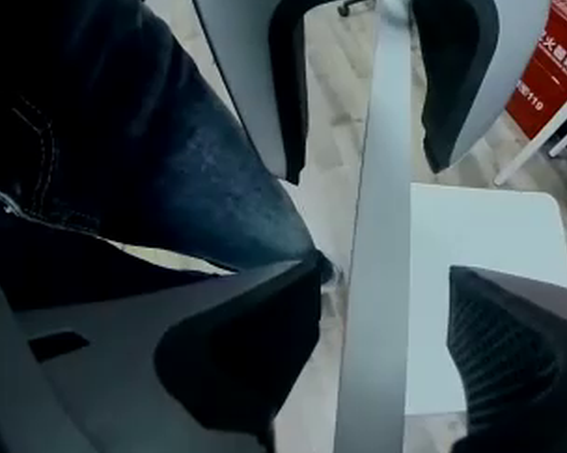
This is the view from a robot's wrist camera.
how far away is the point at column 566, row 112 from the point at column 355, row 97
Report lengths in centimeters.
About 81.7 cm
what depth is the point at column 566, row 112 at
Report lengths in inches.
About 17.2 in
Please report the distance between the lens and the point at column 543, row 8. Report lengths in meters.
About 0.052 m
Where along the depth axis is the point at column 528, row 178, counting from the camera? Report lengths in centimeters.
About 84.0 cm
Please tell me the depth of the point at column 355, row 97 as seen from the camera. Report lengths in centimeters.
About 107.8 cm
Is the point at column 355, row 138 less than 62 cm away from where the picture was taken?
No
